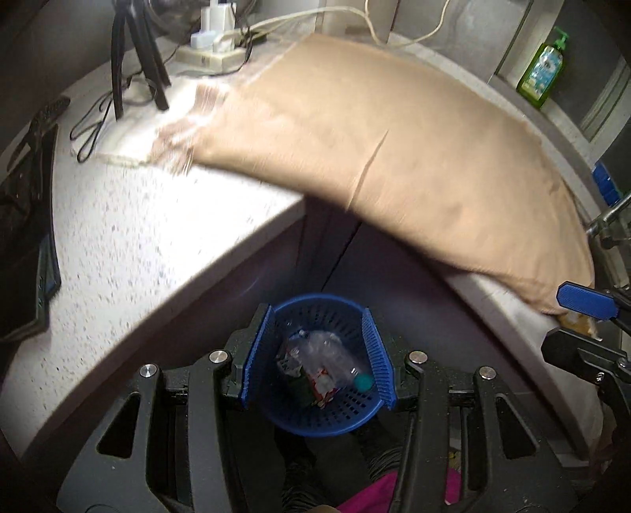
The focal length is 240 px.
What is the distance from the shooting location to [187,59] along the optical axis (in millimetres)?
289

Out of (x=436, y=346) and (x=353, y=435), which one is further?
(x=353, y=435)

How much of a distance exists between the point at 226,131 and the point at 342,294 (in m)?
0.385

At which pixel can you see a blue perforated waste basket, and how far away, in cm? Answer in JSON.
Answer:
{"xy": [316, 418], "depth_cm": 38.0}

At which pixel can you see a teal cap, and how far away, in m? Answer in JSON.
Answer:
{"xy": [363, 381], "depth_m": 0.440}

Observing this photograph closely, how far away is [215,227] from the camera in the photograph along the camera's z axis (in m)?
0.167

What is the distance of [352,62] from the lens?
0.327m

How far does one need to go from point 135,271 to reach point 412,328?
37.7cm

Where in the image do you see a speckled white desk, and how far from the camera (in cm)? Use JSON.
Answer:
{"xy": [138, 245], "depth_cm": 15.0}

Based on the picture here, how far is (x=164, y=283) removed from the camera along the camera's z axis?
0.469 feet

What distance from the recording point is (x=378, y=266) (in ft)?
1.093

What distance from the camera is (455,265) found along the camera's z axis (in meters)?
0.181

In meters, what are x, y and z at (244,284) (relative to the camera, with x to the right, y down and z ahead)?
(-0.087, 0.042, 0.284)

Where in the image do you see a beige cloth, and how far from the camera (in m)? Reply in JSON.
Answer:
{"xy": [394, 138], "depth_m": 0.228}

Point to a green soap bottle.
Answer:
[540,67]

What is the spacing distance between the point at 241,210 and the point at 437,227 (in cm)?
15.6

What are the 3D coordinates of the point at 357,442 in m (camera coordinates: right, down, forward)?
(0.159, 0.740, 0.710)

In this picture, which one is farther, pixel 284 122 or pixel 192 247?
pixel 284 122

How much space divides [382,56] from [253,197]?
0.451 m

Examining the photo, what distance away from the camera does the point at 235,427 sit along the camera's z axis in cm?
68.8

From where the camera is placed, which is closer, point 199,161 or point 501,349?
point 199,161

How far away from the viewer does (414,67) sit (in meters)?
0.378
